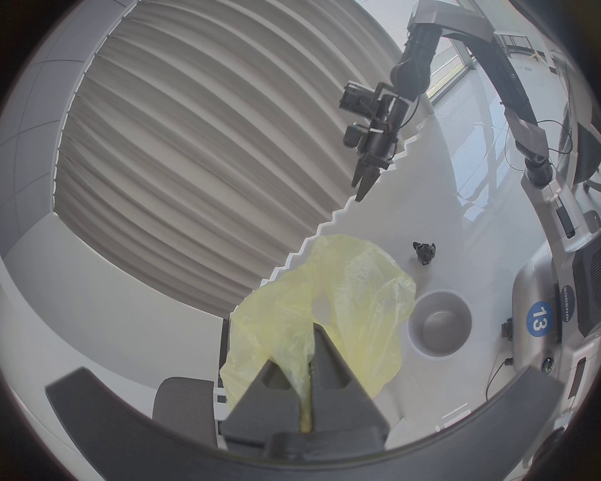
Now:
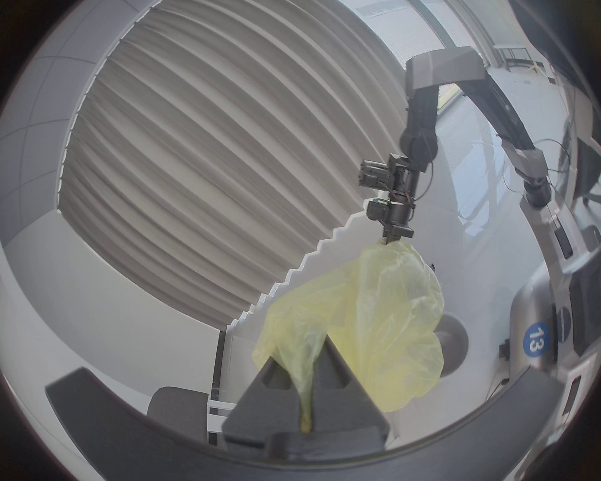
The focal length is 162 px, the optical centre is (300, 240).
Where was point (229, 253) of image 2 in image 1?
[228, 240]
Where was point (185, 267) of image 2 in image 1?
[185, 257]
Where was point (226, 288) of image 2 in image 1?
[227, 276]
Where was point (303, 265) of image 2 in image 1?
[303, 248]
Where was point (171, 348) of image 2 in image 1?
[176, 338]
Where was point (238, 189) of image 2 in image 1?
[235, 174]
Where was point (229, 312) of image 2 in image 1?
[231, 300]
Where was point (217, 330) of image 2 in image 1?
[220, 318]
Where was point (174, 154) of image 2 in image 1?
[169, 142]
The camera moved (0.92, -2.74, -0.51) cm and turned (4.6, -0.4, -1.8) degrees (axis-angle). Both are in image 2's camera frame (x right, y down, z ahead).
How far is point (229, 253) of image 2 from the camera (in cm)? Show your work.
Match in image 1: (228, 240)
Lens distortion: small
Without the rotation = (228, 240) rotated by (-4.6, 0.4, 1.8) degrees = (229, 251)
Parallax in y = 251 - 253 = -2 px, too small to triangulate
Estimated depth ≈ 144.4 cm
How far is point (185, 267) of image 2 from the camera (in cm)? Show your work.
Match in image 1: (185, 257)
Lens distortion: too large to triangulate
Estimated depth ≈ 137.4 cm
